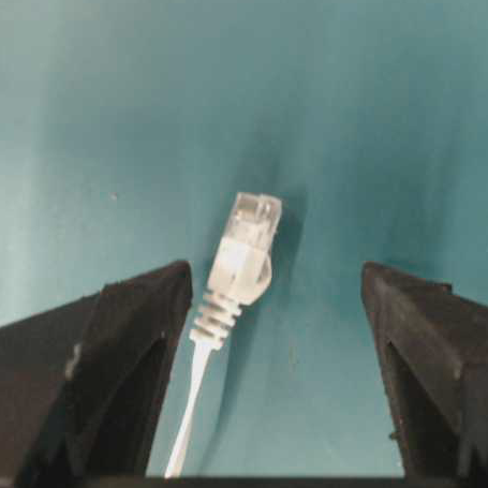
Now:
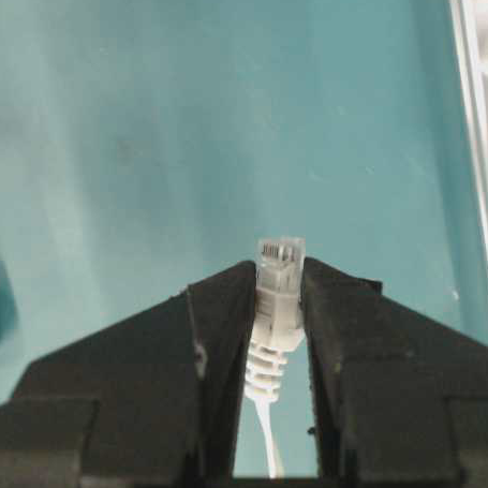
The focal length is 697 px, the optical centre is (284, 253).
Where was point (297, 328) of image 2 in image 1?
moved
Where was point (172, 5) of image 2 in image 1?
[231, 178]
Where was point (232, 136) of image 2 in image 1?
[248, 363]
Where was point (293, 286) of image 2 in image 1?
moved
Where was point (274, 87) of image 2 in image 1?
[323, 322]
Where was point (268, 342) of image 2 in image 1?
moved
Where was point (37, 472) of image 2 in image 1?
out of view
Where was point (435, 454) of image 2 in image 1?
on the gripper
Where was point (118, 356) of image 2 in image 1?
on the gripper
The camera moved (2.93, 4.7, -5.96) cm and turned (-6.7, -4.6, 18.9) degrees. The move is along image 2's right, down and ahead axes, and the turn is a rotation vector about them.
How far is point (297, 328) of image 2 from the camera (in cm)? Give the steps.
Match in image 1: it moved, so can't triangulate
Depth by eye ≈ 16.0 cm
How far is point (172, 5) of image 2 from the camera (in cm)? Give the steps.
Match in image 1: (231, 178)
Lens distortion: small
With the camera's turn undone = (231, 178) rotated by (6.7, 4.6, -18.9) degrees = (250, 109)
Shift in y = 109 - 5 = 104 px
Pixels from centre = 109 - 253 = -144 px
Depth = (focal length · move down - pixels from centre · move ahead) / shift = (697 · 4.7 - (-144) · (-5.96)) / 104 = (3275.9 - 858.24) / 104 = 2417.66 / 104 = 23.2 cm
